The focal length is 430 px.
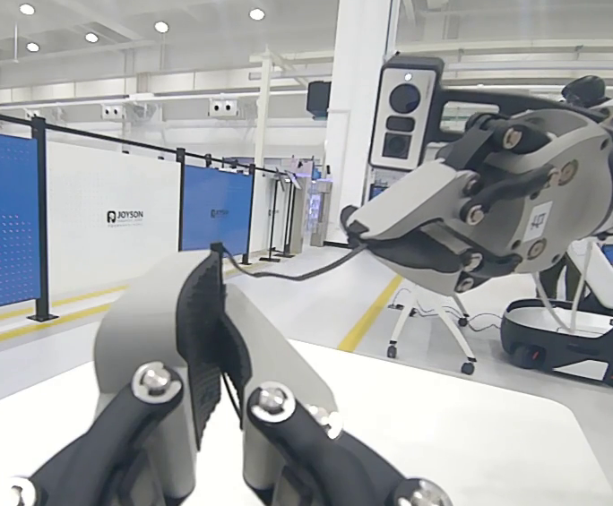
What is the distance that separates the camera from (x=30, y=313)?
7.312 ft

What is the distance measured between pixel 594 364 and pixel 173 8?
18.701 ft

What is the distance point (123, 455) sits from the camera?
0.073m

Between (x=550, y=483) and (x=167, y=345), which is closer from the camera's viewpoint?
(x=167, y=345)

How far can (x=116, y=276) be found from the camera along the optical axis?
2.841 meters

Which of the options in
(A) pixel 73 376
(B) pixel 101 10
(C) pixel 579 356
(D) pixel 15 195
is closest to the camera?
(A) pixel 73 376

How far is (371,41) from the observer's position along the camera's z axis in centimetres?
418.3

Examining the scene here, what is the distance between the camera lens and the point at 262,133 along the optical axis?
230.87 inches

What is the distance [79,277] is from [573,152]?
109.42 inches

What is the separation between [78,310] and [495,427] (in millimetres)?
2538

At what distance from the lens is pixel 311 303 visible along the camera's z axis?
3.245 meters

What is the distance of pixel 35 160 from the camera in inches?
82.68

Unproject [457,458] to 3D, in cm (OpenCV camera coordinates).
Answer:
(14.8, 20.2, 44.2)

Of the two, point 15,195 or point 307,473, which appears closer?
point 307,473

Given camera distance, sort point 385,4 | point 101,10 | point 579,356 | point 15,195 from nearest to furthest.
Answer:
point 15,195 → point 579,356 → point 385,4 → point 101,10

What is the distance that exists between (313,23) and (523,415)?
232.40 inches

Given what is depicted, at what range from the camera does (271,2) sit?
18.232ft

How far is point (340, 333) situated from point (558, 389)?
3.617 feet

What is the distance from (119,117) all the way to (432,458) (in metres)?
6.052

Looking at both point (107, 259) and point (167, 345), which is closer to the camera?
point (167, 345)

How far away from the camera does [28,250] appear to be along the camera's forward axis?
211.1 cm

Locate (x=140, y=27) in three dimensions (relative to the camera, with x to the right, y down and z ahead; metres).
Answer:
(-2.204, -3.068, 5.612)

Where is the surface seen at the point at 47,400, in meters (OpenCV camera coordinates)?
(-0.279, 0.162, 0.414)
